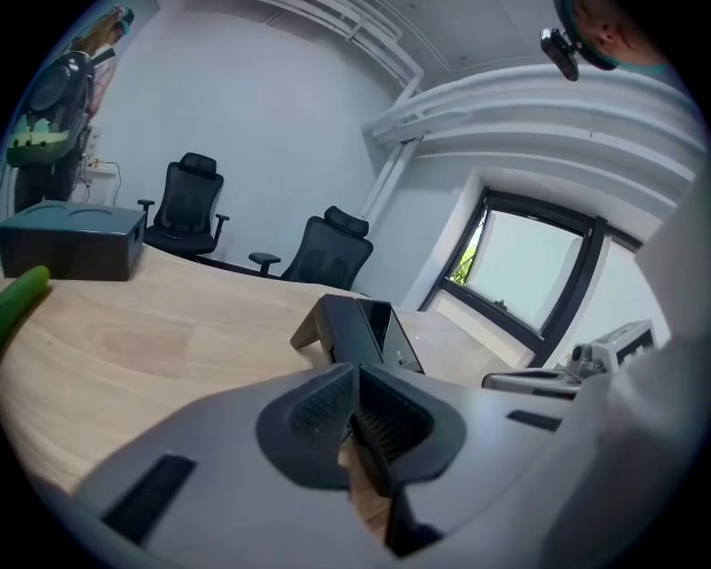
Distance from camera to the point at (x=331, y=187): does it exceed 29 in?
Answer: Yes
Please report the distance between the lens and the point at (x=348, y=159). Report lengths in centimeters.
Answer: The depth is 149.9 cm.
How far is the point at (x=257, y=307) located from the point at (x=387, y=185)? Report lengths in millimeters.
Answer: Best guess: 1496 mm.
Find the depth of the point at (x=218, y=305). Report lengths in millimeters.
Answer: 201 mm.
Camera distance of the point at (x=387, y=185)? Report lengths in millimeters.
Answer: 1351 mm, roughly.
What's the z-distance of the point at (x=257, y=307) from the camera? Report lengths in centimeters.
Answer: The camera is 24.4 cm from the point at (x=257, y=307).
